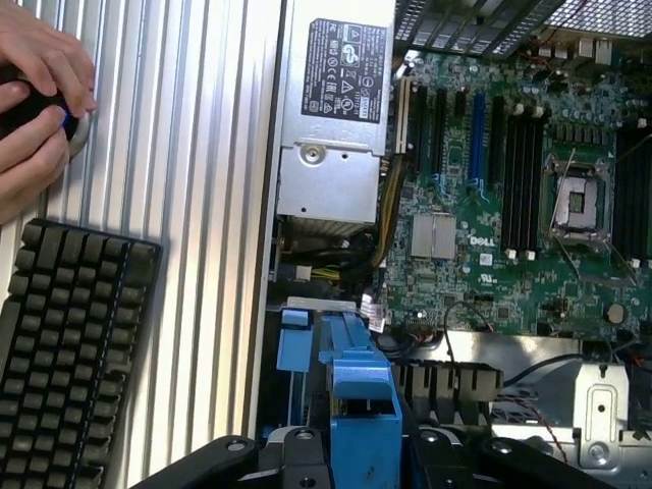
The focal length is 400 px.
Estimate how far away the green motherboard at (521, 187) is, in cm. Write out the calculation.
True size ≈ 28.4 cm
Opposite edges: (513, 333), (529, 61)
Size in the image = sqrt((529 - 513)^2 + (333 - 61)^2) = 272 px
Depth = focal length * true size / size in the image = 400 * 28.4 / 272 = 41.8 cm
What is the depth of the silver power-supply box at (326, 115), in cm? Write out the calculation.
True size ≈ 6.4 cm
Opposite edges: (284, 112), (386, 120)
Size in the image = sqrt((386 - 284)^2 + (120 - 112)^2) = 102 px
Depth = focal length * true size / size in the image = 400 * 6.4 / 102 = 25.1 cm
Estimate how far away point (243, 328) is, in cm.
40.2
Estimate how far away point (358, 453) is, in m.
0.12
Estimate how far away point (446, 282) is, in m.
0.40
